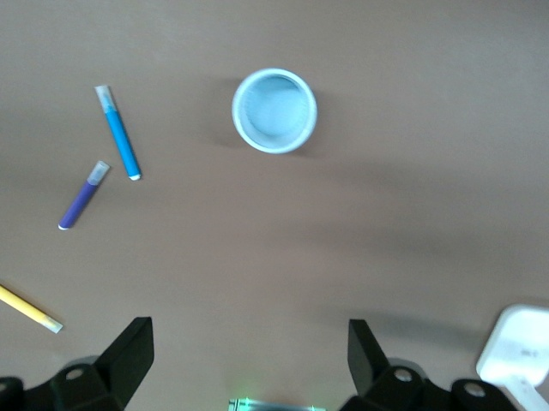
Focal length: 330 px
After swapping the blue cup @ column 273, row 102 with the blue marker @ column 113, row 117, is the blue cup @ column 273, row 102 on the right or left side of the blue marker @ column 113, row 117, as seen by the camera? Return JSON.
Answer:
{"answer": "left"}
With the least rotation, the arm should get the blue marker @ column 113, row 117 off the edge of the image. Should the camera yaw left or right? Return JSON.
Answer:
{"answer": "right"}
